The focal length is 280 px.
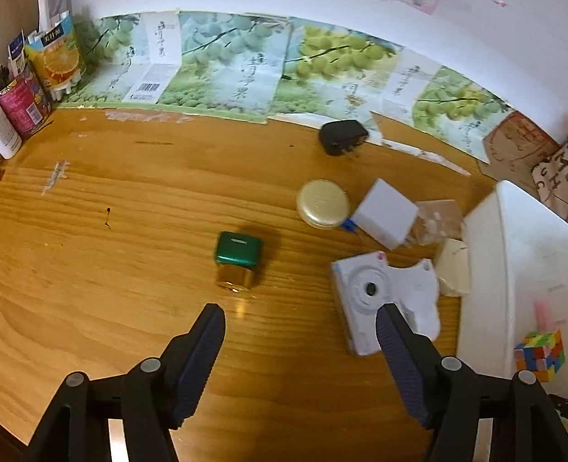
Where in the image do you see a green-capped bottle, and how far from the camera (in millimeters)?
[237,262], 218 millimeters

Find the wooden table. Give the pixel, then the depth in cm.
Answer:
(83, 260), 23.0 cm

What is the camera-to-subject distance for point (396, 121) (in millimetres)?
370

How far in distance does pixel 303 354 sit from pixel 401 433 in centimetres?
13.6

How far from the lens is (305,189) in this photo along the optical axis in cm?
28.0

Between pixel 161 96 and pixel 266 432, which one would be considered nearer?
pixel 266 432

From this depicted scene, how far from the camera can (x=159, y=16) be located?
27.7 centimetres

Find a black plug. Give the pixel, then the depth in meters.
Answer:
[342, 137], 0.304 meters

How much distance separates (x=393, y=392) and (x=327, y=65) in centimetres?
41.1

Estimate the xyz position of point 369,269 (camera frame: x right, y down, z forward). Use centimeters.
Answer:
(7.8, 3.5, 24.7)

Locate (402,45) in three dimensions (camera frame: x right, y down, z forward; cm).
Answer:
(15.3, -24.6, 28.6)

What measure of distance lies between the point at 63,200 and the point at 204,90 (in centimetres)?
23.1

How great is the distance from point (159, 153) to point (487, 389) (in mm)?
338

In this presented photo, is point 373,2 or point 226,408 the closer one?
point 226,408

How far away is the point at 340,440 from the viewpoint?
19.9cm

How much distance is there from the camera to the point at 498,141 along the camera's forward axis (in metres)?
0.38

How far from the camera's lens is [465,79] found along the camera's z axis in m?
0.30

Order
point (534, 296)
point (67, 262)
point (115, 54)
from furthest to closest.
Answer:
1. point (115, 54)
2. point (534, 296)
3. point (67, 262)

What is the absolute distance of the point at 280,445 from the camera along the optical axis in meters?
0.19

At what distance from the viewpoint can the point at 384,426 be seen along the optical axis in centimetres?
20.8
